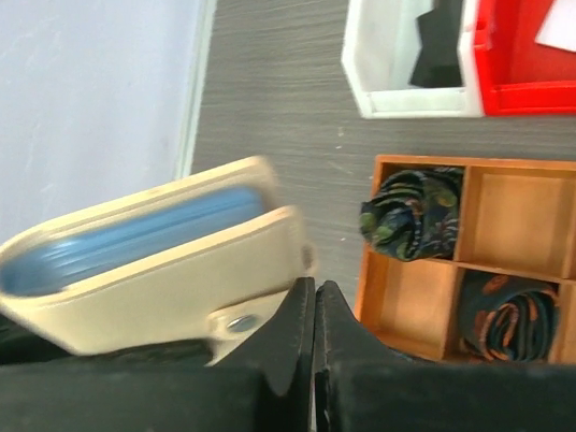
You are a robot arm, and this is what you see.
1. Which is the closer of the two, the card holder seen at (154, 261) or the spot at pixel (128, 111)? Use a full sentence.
From the camera's viewpoint, the closer of the card holder seen at (154, 261) and the spot at pixel (128, 111) is the card holder seen at (154, 261).
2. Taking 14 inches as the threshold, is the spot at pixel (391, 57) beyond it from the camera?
Yes
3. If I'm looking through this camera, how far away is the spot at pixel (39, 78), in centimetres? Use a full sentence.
Along the camera's viewing axis, the spot at pixel (39, 78) is 59.9 centimetres out.
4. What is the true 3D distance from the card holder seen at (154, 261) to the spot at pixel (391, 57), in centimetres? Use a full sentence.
The vector from the card holder seen at (154, 261) to the spot at pixel (391, 57) has a length of 42.4 centimetres.
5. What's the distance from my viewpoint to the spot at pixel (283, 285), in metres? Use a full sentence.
The spot at pixel (283, 285) lies at roughly 0.143 metres from the camera.
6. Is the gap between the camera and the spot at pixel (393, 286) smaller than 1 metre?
Yes
